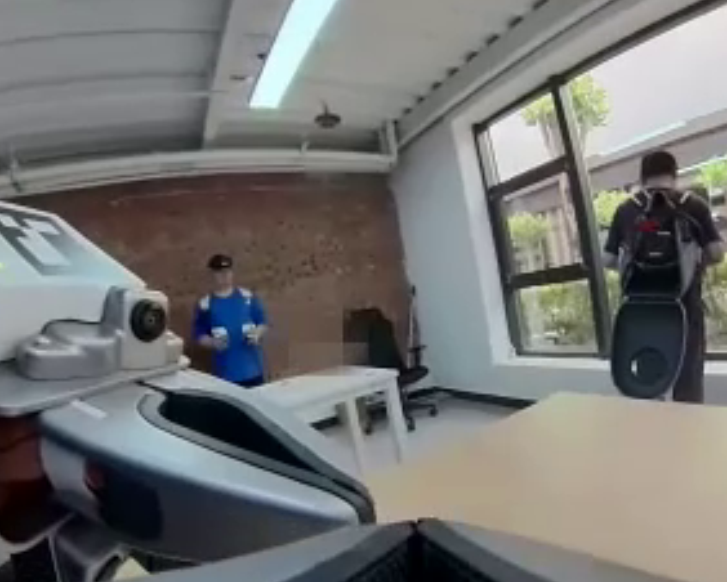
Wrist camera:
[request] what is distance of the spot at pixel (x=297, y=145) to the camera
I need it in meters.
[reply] 3.666
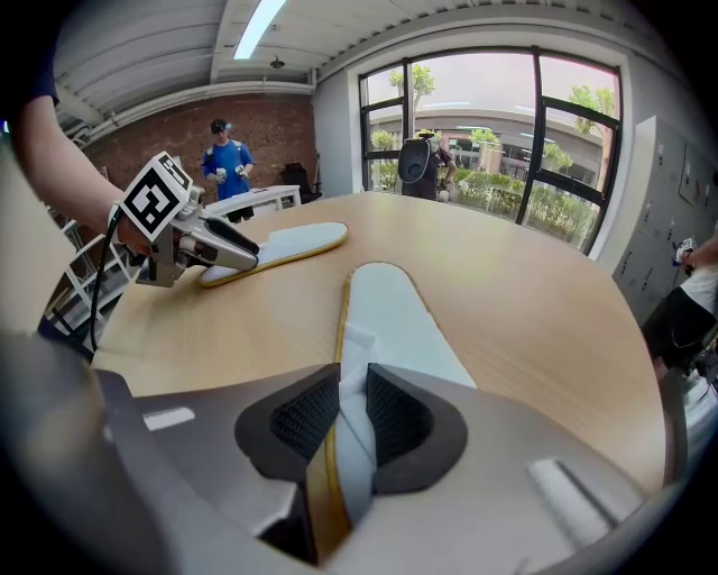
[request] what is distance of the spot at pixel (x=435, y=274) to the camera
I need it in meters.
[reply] 0.200
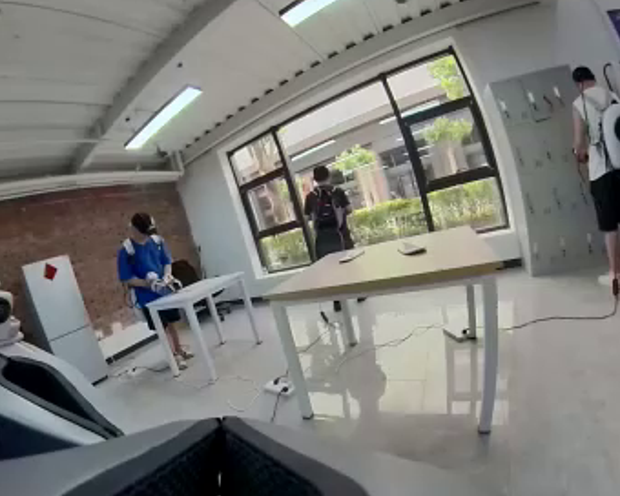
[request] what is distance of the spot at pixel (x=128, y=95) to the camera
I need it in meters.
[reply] 2.051
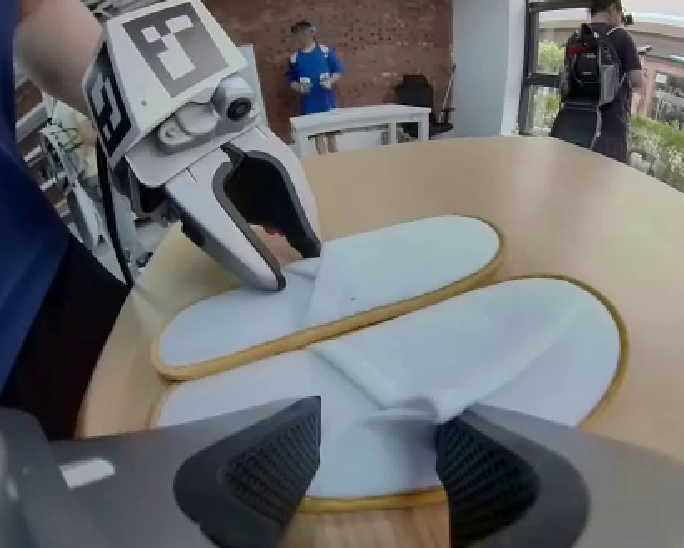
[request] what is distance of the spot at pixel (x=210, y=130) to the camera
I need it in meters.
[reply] 0.142
